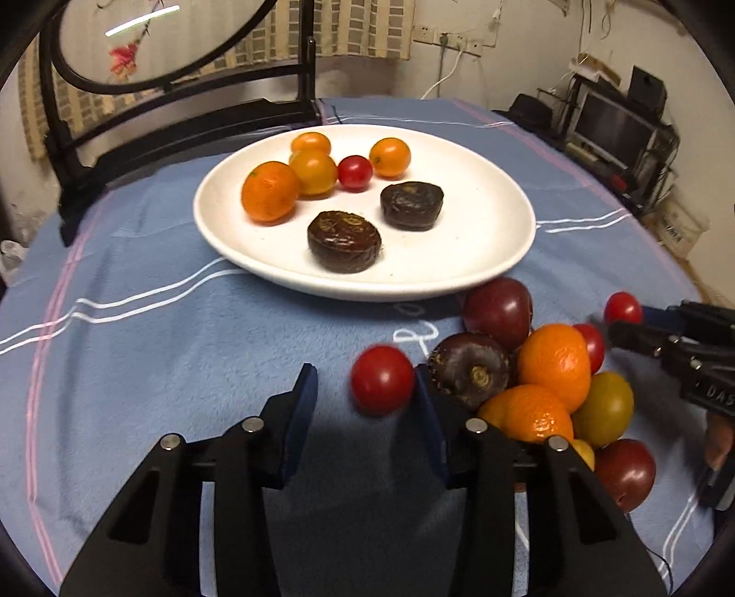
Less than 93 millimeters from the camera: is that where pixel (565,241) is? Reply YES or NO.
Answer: NO
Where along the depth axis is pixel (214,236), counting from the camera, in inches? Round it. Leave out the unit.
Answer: 5
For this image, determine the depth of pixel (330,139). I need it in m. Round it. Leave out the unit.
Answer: 0.27
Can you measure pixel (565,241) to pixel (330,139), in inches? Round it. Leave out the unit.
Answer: 10
